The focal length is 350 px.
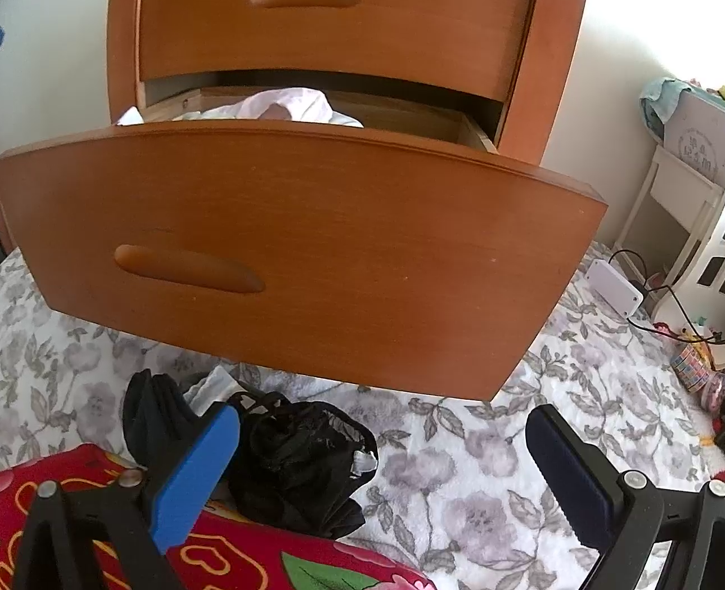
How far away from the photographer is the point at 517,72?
231 mm

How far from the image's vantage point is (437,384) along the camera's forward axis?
20.1 centimetres

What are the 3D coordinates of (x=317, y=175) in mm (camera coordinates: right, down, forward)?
(-17, -45, 126)

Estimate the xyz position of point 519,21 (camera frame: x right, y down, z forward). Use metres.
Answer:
(0.130, -0.236, 0.203)

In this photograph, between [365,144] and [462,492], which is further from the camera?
[462,492]

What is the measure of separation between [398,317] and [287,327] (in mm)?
61

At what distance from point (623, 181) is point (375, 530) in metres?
0.815

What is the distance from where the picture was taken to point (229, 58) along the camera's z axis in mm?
256

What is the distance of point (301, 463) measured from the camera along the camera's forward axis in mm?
208

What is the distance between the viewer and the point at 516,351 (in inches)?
6.84

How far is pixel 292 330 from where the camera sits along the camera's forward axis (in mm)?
186

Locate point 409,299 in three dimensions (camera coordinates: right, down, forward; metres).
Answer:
(0.022, 0.002, 0.161)

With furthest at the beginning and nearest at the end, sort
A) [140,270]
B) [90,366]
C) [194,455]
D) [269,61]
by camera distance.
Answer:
[90,366] → [269,61] → [140,270] → [194,455]

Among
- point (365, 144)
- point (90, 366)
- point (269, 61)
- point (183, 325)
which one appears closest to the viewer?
point (365, 144)

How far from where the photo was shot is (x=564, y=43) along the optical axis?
201mm

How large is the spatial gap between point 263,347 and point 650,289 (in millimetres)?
724

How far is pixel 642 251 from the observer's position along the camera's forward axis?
0.660m

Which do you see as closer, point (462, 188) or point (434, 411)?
point (462, 188)

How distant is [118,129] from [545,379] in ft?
1.517

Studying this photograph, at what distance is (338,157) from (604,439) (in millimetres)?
413

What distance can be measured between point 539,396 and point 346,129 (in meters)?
0.365

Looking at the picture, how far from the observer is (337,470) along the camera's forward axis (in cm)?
20.8

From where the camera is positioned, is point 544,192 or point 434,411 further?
point 434,411
